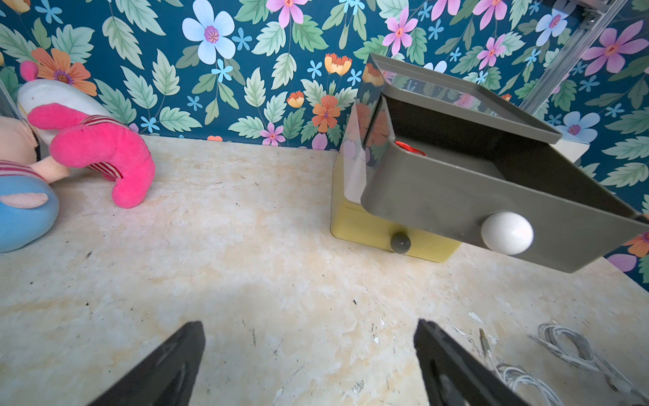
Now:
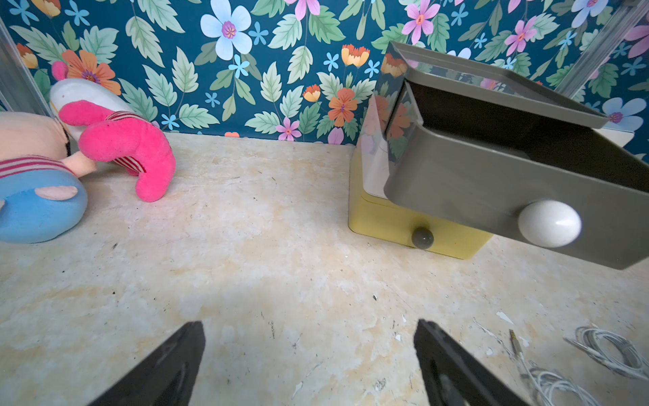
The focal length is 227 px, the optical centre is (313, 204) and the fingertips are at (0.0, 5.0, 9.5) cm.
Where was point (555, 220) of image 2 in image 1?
[511, 231]
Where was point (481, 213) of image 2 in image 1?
[449, 223]
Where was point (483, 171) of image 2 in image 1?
[450, 185]
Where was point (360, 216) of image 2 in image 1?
[341, 222]
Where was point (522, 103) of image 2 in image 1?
[488, 119]
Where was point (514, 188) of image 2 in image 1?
[477, 200]
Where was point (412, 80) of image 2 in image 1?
[388, 95]
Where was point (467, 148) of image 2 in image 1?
[434, 164]
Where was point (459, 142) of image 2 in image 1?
[427, 158]
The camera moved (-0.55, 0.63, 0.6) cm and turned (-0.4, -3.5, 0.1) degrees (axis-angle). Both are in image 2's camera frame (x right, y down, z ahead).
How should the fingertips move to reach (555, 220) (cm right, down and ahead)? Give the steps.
In image 1: (511, 231)
Lens distortion: small
Without the rotation = (511, 231) rotated by (0.4, 3.5, -0.1) degrees = (537, 231)
Disparity in x = 537 - 555 = -18 px
Pixels from centre = 537 - 313 = 224 px
Depth = (focal length * move right - pixels from centre * move ahead) / disparity = (227 * (-0.55) - 224 * 0.6) / (-18) = (-124.85 - 134.4) / (-18) = -259.25 / (-18) = 14.4 cm
Right of the camera = (x - centre x) * depth / focal length = (555 - 313) * 14.4 / 227 = 15.4 cm
Down from the camera = (y - centre y) * depth / focal length = (220 - 204) * 14.4 / 227 = 1.0 cm
Offset = (right, down, depth) - fingertips = (15.4, 1.0, 14.4) - (0.0, 5.0, 9.5) = (15.4, -4.0, 4.9) cm
Is that point where the fingertips would close? no
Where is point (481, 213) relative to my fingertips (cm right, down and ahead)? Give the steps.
In image 1: (449, 223)
Lens distortion: small, but non-square pixels can throw off triangulation
Estimated depth ~ 16.8 cm
Right of the camera = (x - centre x) * depth / focal length = (481 - 313) * 16.8 / 227 = 12.4 cm
Down from the camera = (y - centre y) * depth / focal length = (213 - 204) * 16.8 / 227 = 0.7 cm
Offset = (right, down, depth) - fingertips = (12.4, 0.7, 16.8) - (0.0, 5.0, 9.5) = (12.4, -4.3, 7.3) cm
Is that point where the fingertips would close? no
